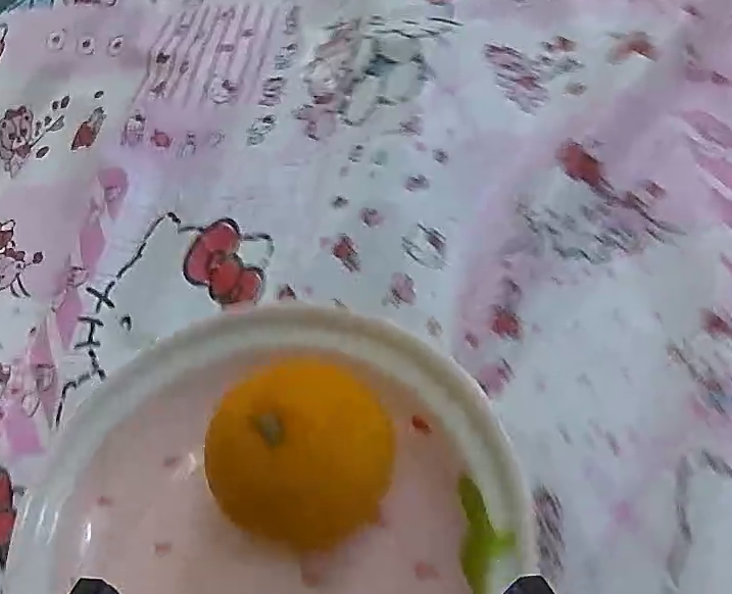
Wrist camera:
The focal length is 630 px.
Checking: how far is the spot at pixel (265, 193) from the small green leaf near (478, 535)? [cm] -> Approx. 19.5 cm.
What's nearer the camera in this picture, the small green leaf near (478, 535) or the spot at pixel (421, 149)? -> The small green leaf near (478, 535).
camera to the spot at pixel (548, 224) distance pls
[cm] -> Approx. 24.0 cm.
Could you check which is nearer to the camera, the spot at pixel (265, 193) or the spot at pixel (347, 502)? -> The spot at pixel (347, 502).
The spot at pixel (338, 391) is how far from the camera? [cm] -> Approx. 19.0 cm.
